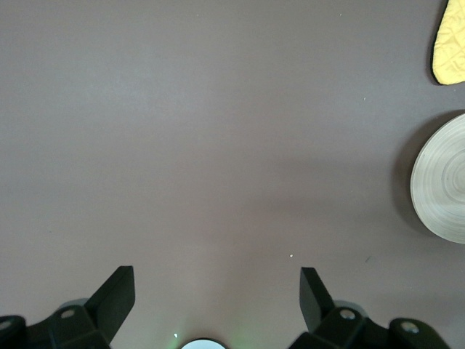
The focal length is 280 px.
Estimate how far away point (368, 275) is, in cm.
69.1
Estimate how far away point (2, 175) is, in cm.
63.8
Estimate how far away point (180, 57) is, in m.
0.59
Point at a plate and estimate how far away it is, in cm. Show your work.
Pixel: (438, 174)
Edge pixels: (437, 130), (437, 235)
Apparent size = 235 - 130 = 105 px
Actual size: about 24.1 cm
Distance = focal length * actual size / apparent size = 280 * 24.1 / 105 = 64.3 cm
